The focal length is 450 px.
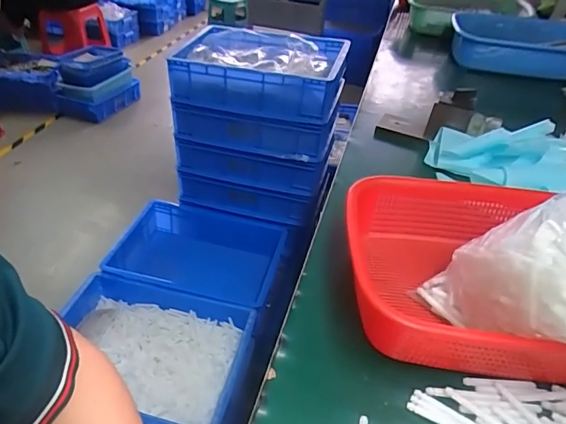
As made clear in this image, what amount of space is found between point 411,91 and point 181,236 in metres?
0.738

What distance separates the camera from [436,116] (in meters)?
0.687

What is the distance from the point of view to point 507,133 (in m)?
0.660

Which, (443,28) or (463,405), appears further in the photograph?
(443,28)

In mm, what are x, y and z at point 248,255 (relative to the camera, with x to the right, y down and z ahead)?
(-101, 124, 1265)

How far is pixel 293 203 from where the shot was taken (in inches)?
47.06

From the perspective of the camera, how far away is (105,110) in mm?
2216

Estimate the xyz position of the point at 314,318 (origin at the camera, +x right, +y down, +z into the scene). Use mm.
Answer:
(29, 102, 433)

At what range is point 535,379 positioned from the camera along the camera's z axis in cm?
39.5

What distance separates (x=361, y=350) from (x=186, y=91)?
850mm

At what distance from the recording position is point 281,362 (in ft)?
1.263

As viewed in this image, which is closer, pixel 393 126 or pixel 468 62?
pixel 393 126

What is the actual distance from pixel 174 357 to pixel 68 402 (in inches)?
27.02

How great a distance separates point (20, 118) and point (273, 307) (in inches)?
68.47

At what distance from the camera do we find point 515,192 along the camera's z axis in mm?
503

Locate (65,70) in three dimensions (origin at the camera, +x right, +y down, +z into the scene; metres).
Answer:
(-1.113, -0.725, 2.170)

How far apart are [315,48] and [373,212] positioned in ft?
2.572

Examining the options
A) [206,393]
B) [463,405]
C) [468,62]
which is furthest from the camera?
[468,62]

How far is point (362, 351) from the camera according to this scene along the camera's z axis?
0.409m

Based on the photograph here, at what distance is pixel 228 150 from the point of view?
114.6 centimetres

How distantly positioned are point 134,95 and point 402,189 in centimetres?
214.7

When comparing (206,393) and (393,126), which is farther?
(206,393)

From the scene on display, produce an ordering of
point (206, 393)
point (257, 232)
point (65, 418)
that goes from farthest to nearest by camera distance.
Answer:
point (257, 232) > point (206, 393) > point (65, 418)
